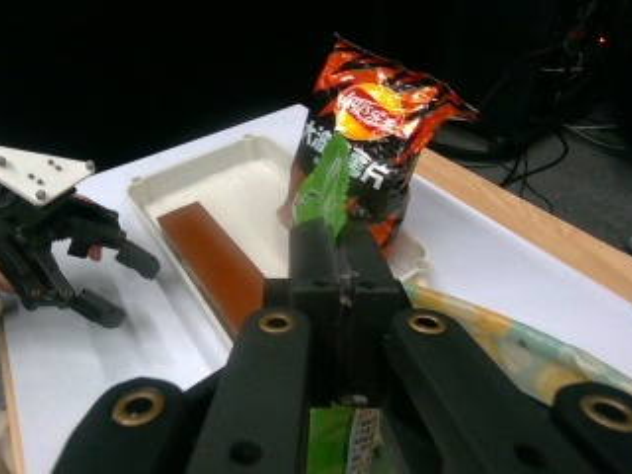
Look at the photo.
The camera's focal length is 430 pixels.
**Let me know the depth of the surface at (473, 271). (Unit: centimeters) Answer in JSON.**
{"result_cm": 44.4}

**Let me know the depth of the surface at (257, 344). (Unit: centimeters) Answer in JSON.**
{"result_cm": 6.6}

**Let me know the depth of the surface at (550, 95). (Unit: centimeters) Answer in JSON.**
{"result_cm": 169.6}

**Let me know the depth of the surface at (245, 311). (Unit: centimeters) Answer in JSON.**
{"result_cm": 33.5}

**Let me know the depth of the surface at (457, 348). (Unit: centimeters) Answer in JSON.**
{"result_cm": 6.8}

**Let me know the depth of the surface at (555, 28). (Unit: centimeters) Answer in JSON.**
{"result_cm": 142.8}

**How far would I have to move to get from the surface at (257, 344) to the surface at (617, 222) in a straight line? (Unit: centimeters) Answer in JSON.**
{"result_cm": 168.6}

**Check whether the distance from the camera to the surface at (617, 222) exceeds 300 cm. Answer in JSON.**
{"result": false}

